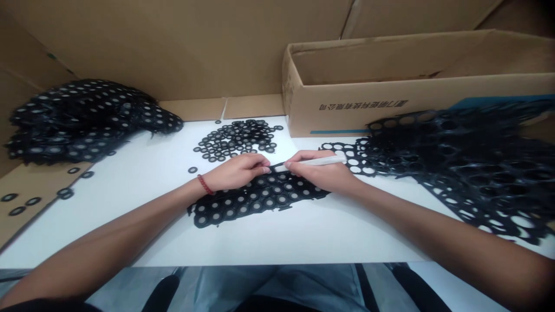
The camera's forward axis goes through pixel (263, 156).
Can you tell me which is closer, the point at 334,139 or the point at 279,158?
the point at 279,158

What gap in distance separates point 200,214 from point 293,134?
11.29 inches

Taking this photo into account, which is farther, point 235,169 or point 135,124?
point 135,124

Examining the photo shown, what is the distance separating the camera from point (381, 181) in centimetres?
24.8

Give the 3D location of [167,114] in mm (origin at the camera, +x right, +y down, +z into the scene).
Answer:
(-254, -146, 363)

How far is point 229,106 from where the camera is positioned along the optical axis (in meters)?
0.486

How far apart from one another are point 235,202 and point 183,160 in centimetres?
17.8

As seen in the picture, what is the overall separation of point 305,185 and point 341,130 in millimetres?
185

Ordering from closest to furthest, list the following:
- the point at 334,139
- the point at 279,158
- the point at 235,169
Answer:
the point at 235,169 < the point at 279,158 < the point at 334,139

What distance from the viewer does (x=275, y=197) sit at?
9.34 inches

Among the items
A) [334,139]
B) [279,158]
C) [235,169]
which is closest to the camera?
[235,169]

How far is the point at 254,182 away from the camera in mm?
254

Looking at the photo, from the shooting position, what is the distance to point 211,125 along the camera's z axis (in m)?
0.395

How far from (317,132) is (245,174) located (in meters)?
0.214

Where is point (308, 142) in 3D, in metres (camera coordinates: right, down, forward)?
(0.109, -0.043, 0.328)

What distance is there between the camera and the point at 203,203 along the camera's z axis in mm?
239

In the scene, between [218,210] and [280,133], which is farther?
[280,133]

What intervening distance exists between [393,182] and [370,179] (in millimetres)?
40

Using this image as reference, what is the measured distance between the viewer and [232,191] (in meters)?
0.253

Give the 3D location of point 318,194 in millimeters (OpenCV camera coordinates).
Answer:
(96, 89, 238)

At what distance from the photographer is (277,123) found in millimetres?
384

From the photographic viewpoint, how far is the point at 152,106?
0.347m

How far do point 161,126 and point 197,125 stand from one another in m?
0.089
